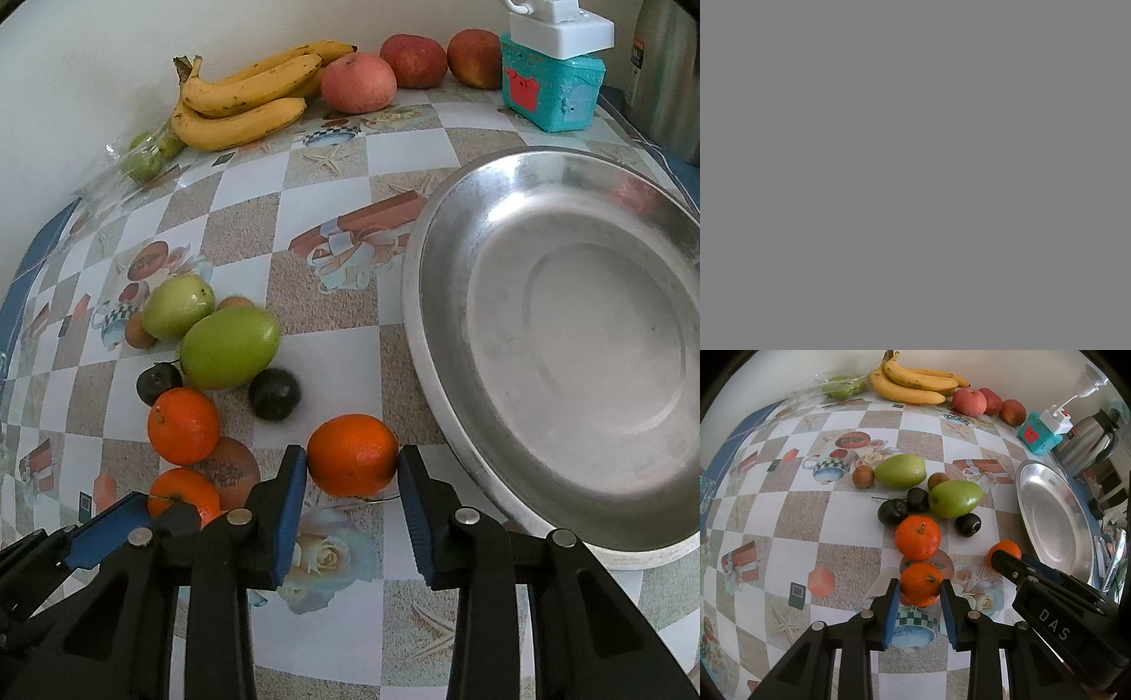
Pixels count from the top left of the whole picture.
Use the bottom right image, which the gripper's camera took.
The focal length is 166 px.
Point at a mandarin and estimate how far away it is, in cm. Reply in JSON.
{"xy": [920, 583], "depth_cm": 12.1}
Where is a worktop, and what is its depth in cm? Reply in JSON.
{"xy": [850, 536], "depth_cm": 15.3}
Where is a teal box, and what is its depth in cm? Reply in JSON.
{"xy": [1036, 436], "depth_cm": 24.1}
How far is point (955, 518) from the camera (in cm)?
18.0
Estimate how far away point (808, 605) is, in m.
0.123
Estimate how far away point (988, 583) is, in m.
0.162
